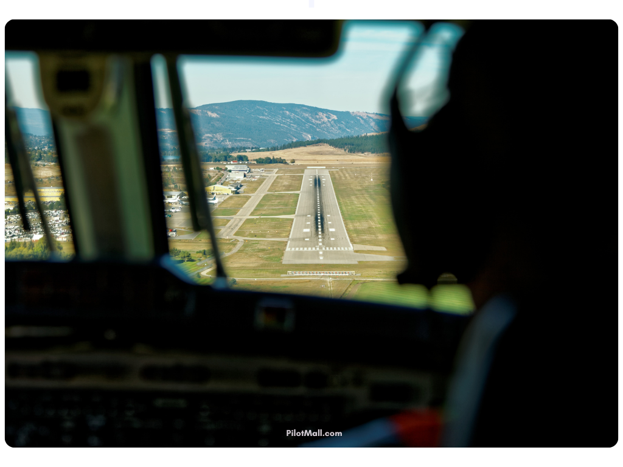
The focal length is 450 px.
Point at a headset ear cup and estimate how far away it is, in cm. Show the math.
Location: (439, 200)
Endpoints: (432, 118), (460, 281)
Apparent size = sqrt((460 - 432)^2 + (281 - 118)^2) = 165 px
True size: about 13.3 cm
Depth = focal length * true size / apparent size = 450 * 13.3 / 165 = 36.3 cm
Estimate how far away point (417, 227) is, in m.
0.368
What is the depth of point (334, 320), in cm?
44.6
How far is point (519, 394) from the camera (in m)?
0.266
